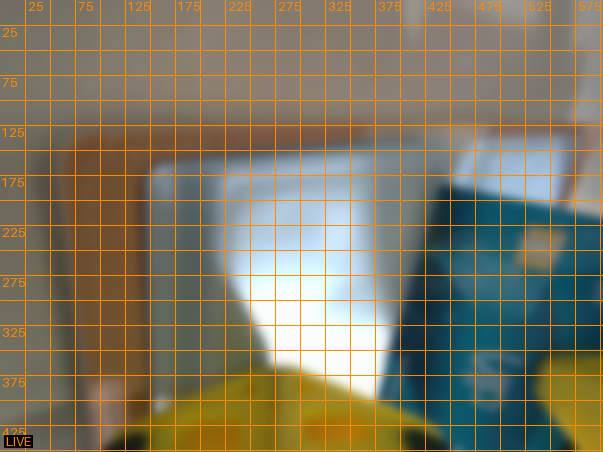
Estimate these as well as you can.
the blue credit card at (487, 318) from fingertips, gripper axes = Right 2.2 inches / up 0.2 inches / forward 0.8 inches.
